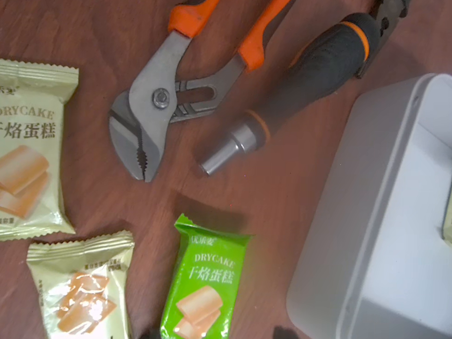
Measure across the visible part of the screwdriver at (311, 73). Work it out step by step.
Real size ≈ 13.7 cm
Edges: (217, 147), (376, 24)
Size in the image = √((376 − 217)² + (147 − 24)²) = 201 px
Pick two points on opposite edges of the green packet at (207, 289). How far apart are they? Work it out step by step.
Real size ≈ 4.1 cm
Edges: (172, 282), (236, 295)
Size in the image = √((236 − 172)² + (295 − 282)²) = 65 px
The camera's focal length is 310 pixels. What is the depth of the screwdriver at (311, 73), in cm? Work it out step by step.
Depth = focal length × real size / size in the image = 310 × 13.7 / 201 = 21.1 cm
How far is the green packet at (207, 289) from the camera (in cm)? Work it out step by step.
Depth = focal length × real size / size in the image = 310 × 4.1 / 65 = 19.6 cm
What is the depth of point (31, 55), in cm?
16.8
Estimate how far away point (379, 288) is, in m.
0.251
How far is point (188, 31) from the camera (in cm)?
18.2
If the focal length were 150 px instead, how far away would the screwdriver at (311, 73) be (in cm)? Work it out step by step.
Depth = focal length × real size / size in the image = 150 × 13.7 / 201 = 10.2 cm
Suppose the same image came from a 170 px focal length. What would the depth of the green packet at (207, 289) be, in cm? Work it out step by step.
Depth = focal length × real size / size in the image = 170 × 4.1 / 65 = 10.7 cm
